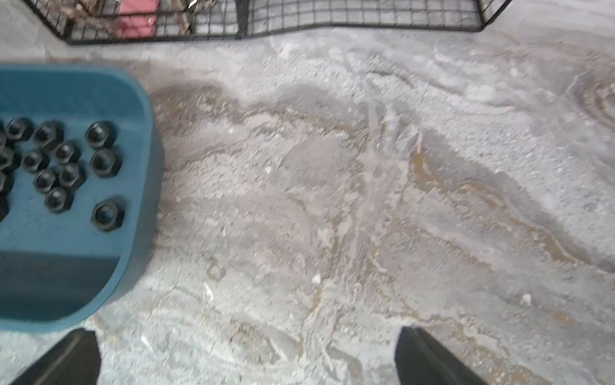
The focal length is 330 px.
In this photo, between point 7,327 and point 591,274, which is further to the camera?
point 591,274

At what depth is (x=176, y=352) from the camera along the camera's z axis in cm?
23.4

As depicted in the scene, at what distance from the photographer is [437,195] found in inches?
11.13

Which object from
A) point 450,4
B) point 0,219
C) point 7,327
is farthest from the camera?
point 450,4

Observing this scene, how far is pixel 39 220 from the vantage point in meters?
0.24

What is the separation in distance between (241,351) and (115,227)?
0.427 ft

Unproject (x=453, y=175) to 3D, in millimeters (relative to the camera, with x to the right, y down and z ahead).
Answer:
(113, -15, 288)

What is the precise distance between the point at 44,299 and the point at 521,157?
0.39 metres

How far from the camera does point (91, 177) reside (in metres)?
0.25

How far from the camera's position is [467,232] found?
27.8 centimetres

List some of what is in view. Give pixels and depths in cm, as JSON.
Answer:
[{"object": "pink binder clip", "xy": [137, 6], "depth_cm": 27.9}, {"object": "desktop", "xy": [408, 173], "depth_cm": 28.5}, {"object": "nuts", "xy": [28, 164], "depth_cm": 24.6}]

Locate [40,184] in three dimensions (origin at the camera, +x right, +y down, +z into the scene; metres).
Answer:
(-0.223, -0.005, 0.241)

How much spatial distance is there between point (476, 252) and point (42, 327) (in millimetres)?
292

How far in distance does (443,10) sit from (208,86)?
23.4cm

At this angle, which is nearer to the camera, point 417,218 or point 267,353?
point 267,353

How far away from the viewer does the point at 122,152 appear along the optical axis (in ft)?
0.86

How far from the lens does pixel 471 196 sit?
285mm

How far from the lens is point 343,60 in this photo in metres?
0.31
